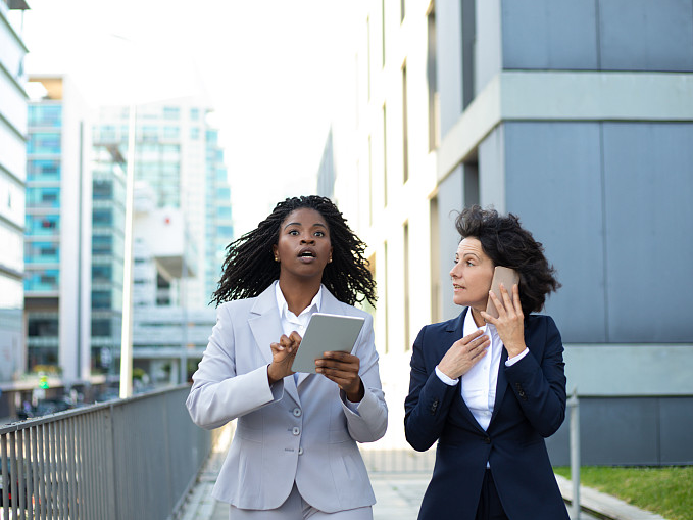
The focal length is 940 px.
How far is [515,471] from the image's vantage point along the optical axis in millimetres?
3538

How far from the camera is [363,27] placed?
1463 inches

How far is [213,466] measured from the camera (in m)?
17.6

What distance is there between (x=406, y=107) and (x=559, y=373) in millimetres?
23476

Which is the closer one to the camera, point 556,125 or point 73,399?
point 556,125

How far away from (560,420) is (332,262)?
1311 mm

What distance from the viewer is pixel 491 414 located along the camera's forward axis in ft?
11.9

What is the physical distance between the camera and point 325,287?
4.03 meters

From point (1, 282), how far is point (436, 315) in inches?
2124

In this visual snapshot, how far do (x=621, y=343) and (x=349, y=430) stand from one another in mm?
11580

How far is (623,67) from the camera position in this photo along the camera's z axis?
14.9m

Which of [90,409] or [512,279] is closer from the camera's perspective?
[512,279]

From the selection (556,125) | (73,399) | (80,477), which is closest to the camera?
(80,477)

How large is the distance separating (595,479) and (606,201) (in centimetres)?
444

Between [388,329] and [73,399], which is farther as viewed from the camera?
[73,399]

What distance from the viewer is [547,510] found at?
11.6ft

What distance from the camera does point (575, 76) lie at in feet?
48.0

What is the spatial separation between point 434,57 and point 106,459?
58.5ft

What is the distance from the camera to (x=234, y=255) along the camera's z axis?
439 cm

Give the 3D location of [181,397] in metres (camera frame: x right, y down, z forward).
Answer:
(-2.38, 1.98, 13.52)

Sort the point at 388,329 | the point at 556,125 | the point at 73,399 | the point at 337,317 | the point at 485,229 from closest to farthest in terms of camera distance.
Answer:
the point at 337,317
the point at 485,229
the point at 556,125
the point at 388,329
the point at 73,399

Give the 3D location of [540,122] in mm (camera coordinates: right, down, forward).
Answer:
(3034, -2155, 14647)

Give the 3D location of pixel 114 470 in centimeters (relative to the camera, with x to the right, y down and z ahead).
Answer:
(-162, 147, 657)
